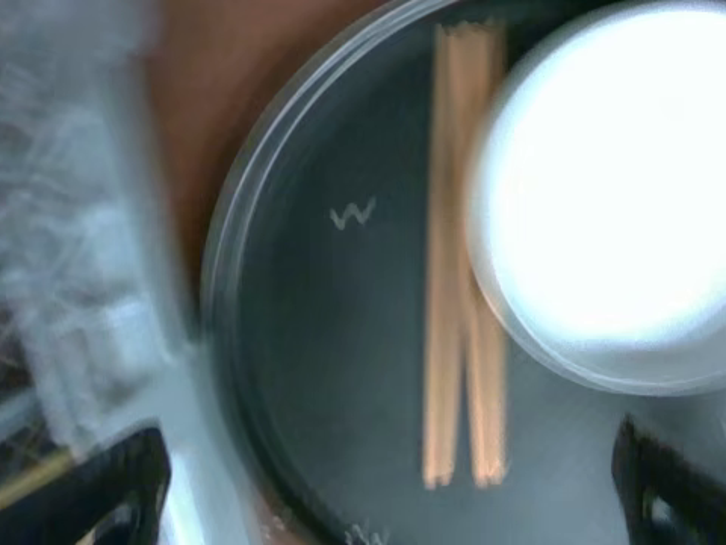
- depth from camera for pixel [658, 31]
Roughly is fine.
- roughly 9 in
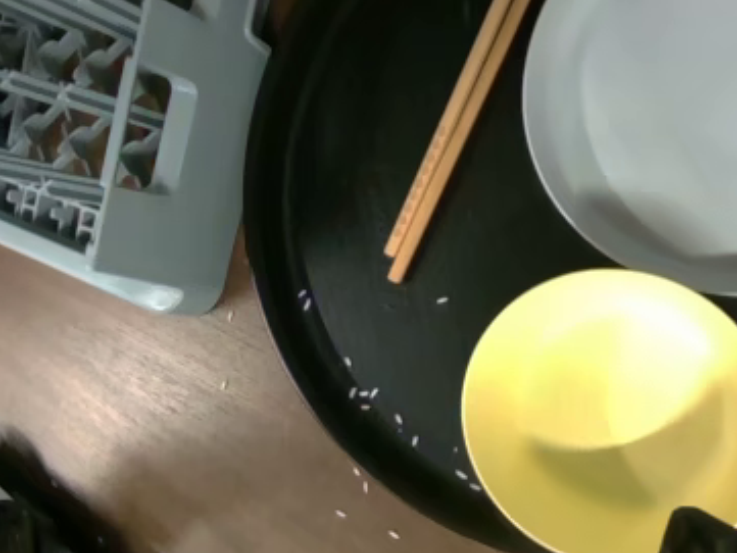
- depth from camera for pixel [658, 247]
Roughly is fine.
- roughly 12 in
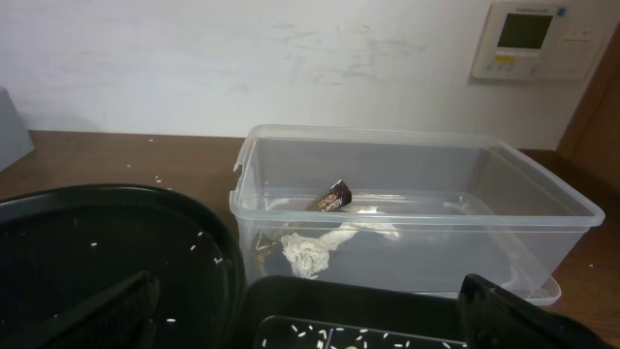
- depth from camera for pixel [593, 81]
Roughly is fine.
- roughly 23 in
